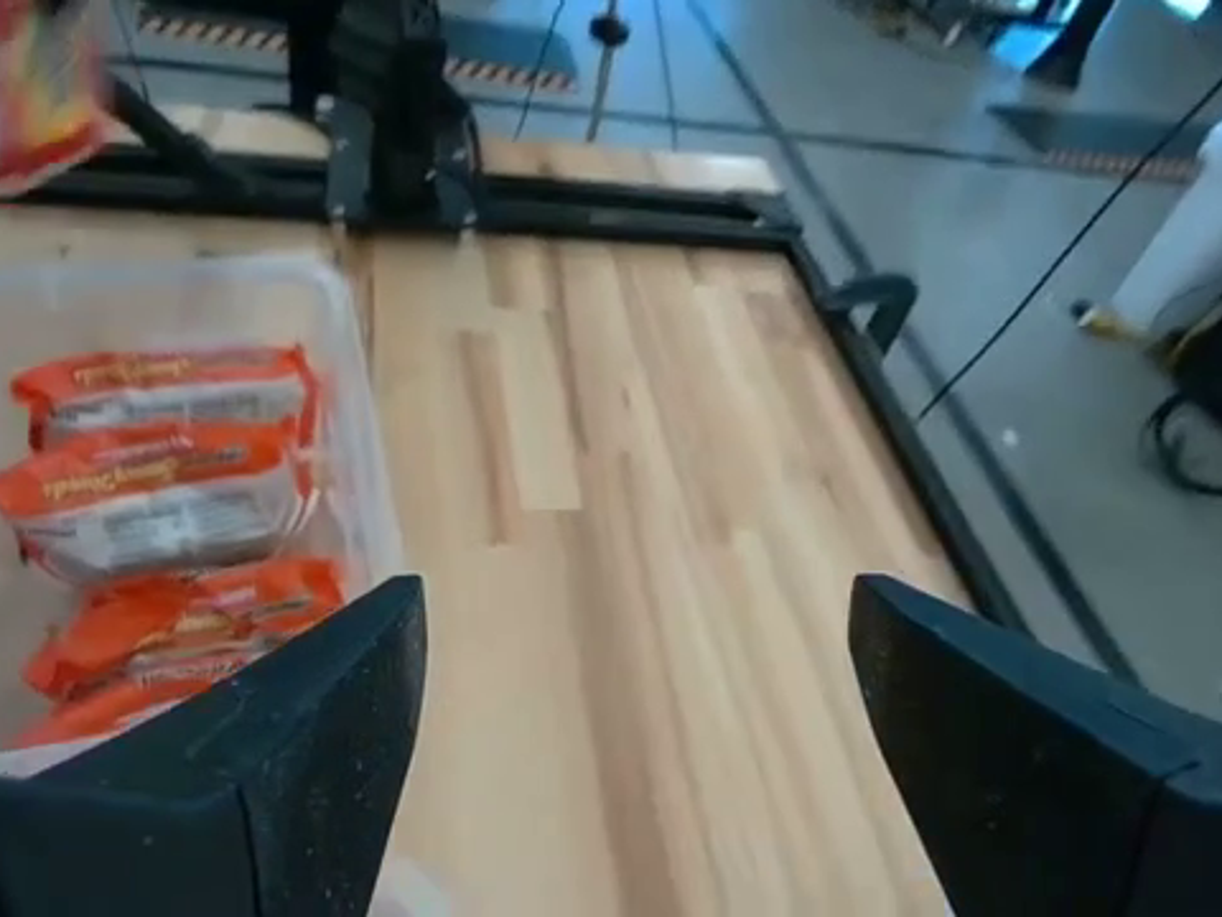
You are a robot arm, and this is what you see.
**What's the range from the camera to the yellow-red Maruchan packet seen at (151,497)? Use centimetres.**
37.5 cm from the camera.

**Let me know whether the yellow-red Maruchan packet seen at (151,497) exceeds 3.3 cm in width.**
Yes.

